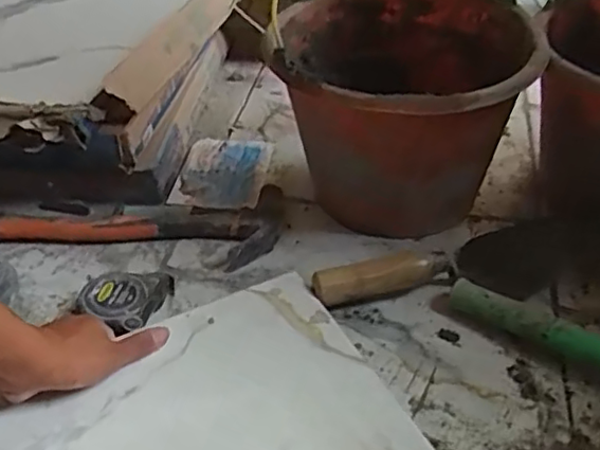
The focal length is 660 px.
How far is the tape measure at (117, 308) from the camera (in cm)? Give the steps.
Endpoints: (77, 295), (173, 295)
Physical span ≈ 9.3 cm
Span in pixels = 173 − 77 = 96 px
Depth = focal length × physical span ÷ span in pixels = 660 × 9.3 ÷ 96 = 63.9 cm
